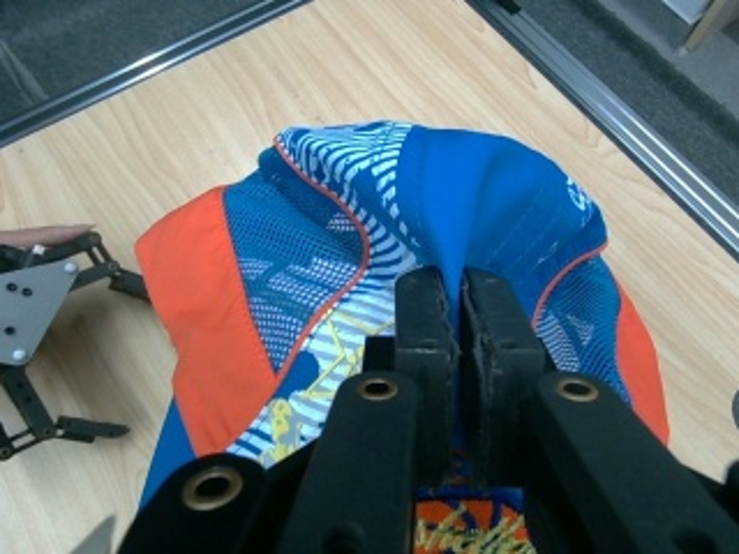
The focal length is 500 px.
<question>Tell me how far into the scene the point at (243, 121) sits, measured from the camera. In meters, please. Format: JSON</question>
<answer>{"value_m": 0.46}</answer>
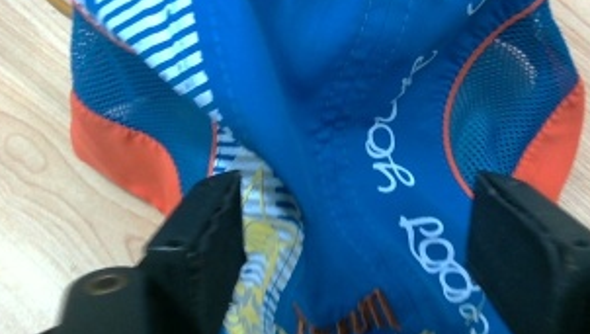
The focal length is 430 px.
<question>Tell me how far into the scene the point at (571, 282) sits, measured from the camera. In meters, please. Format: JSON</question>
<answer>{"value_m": 0.06}</answer>
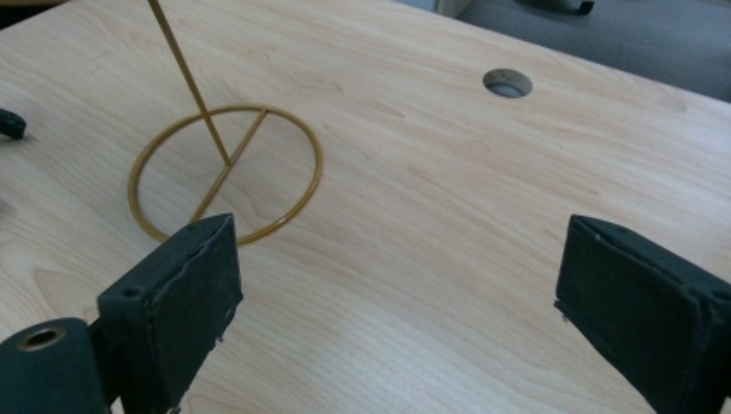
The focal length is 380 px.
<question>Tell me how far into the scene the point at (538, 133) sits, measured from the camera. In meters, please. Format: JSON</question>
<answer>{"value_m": 0.34}</answer>
